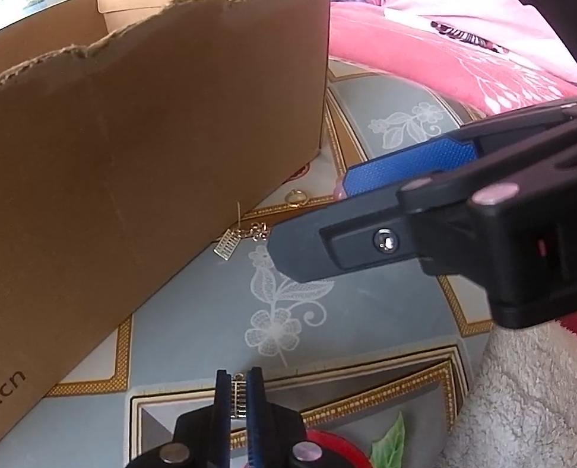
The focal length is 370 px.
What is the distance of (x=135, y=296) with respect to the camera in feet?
0.422

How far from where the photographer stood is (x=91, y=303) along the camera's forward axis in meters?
0.110

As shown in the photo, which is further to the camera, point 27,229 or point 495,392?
point 495,392

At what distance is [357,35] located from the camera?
320 mm

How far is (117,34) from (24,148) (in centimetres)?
3.7

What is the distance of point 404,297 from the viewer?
0.476 feet

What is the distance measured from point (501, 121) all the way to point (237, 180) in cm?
11.0

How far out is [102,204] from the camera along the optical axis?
0.323 ft

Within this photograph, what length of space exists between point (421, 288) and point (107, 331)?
0.129m

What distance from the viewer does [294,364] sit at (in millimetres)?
122

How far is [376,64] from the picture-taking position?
0.282m

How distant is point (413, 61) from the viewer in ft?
0.942

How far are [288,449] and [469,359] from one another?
8.9 centimetres

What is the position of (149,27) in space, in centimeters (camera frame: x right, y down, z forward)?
(-3.4, -5.8, 8.3)

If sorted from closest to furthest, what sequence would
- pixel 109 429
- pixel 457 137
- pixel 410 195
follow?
1. pixel 410 195
2. pixel 109 429
3. pixel 457 137

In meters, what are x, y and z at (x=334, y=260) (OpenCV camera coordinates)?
(0.011, 0.006, 0.084)

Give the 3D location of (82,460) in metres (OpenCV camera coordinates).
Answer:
(-0.067, 0.074, 0.089)

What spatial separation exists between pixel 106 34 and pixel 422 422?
1.077 ft

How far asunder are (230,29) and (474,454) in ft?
0.539

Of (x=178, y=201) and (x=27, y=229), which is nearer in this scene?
(x=27, y=229)

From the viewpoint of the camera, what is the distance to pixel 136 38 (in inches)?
3.19

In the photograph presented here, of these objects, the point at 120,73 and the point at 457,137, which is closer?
the point at 120,73

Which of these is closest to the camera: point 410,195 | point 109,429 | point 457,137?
point 410,195
